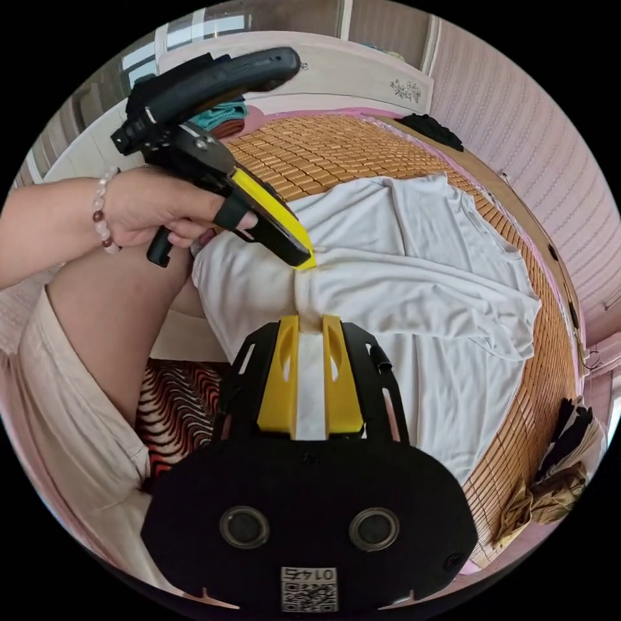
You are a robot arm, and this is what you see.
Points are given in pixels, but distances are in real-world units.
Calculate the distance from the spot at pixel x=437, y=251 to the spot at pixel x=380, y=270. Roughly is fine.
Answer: about 0.14 meters
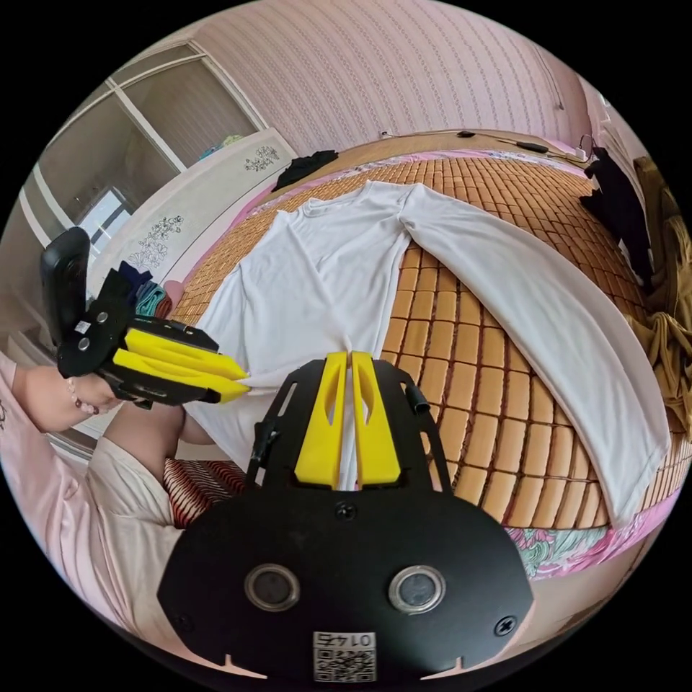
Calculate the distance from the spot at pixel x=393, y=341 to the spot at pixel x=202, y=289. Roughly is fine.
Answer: about 0.72 meters
